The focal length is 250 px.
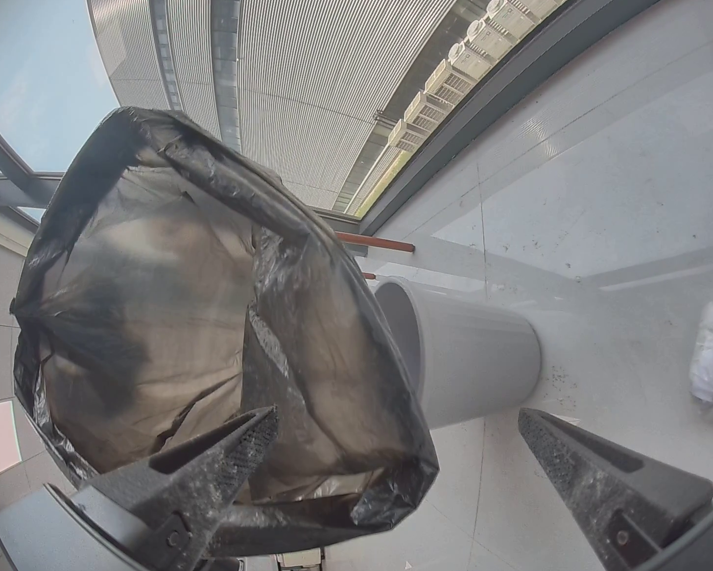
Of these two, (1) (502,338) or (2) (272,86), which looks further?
(2) (272,86)

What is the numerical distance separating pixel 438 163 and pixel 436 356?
23.85 inches

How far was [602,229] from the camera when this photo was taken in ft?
0.79

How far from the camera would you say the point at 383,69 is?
0.49 meters

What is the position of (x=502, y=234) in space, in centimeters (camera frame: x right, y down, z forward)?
(27.4, -9.9, 43.1)

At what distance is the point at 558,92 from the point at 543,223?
0.856 feet

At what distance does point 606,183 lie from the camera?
0.23 m

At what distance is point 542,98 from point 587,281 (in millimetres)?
367

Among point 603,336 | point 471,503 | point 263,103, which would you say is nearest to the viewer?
point 603,336

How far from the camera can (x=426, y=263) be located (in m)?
0.69

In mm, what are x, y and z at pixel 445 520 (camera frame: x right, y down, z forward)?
(184, 546, 433)

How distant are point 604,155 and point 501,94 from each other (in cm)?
27.2

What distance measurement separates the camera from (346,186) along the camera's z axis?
100.2cm

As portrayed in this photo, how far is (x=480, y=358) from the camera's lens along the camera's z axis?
262 millimetres

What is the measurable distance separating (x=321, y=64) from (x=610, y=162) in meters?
0.62

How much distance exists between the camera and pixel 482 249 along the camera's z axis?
18.99 inches

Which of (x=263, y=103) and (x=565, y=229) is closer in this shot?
(x=565, y=229)

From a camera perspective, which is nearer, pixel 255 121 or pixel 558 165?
pixel 558 165

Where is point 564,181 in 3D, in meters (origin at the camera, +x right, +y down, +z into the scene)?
(0.320, -0.168, 0.302)

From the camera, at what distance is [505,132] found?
43.8 cm

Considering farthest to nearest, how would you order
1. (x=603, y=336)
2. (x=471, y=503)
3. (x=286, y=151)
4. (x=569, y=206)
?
(x=286, y=151) → (x=471, y=503) → (x=569, y=206) → (x=603, y=336)

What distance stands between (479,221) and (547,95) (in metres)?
0.30

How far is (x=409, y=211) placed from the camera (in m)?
0.84
